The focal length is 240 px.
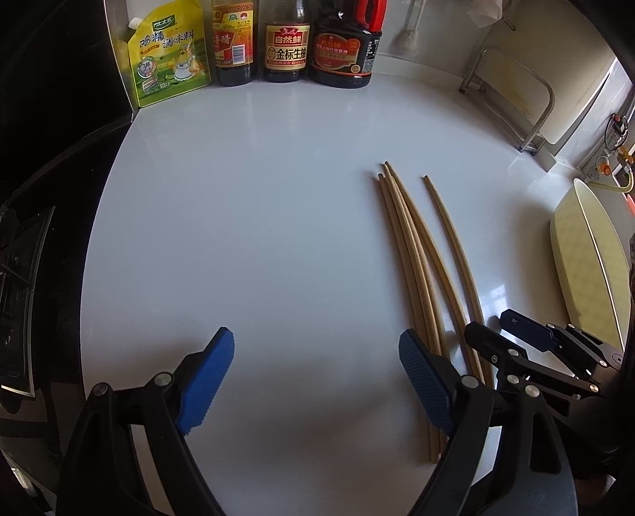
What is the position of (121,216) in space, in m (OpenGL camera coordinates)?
(-0.180, 0.045, -0.167)

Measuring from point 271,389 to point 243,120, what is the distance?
0.268 meters

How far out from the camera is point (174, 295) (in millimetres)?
146

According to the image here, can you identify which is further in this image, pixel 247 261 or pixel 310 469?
pixel 247 261

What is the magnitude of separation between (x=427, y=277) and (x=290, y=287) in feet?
0.331

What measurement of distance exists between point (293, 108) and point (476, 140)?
0.286 metres

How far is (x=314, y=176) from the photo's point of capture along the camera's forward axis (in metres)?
0.203

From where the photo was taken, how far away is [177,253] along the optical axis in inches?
6.28

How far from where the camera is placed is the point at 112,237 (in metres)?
0.158

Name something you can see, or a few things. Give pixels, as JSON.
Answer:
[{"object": "yellow-green seasoning pouch", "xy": [169, 48]}]

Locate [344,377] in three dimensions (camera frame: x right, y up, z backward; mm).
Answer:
(17, -68, -137)

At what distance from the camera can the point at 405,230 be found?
0.598 feet

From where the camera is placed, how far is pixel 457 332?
0.155 metres

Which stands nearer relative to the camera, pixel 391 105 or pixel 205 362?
pixel 205 362

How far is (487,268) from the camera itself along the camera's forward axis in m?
0.184

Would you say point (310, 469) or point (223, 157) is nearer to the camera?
point (310, 469)

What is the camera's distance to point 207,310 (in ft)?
0.477

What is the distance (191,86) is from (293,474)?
46.9cm
